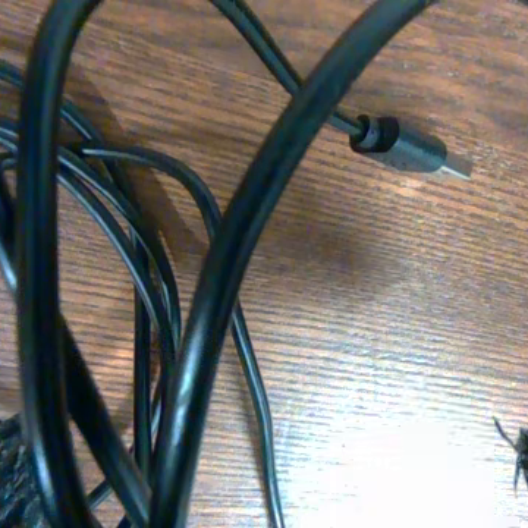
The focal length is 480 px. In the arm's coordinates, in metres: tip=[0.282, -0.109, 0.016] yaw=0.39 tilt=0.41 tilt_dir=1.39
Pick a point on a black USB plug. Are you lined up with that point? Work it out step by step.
Black USB plug: at (389, 141)
Spot straight below the gripper: (279, 384)
Error right in the image ~ 0.025 m
Error up in the image ~ 0.060 m
Image right, in the arm's axes = (cos(yaw), sin(yaw)) = (cos(0.39), sin(0.39)) = (0.925, 0.380)
Image up, in the arm's axes = (-sin(yaw), cos(yaw)) = (-0.380, 0.925)
Move = error right * image right + error up * image up = 0.025 * (0.925, 0.380) + 0.060 * (-0.380, 0.925) = (0.000, 0.065) m
Goal = tip + move = (0.282, -0.109) + (0.000, 0.065) = (0.282, -0.044) m
Distance to move = sqrt(0.000**2 + 0.065**2) = 0.065 m
Lined up (within 0.02 m)? 0.065 >= 0.02, so no
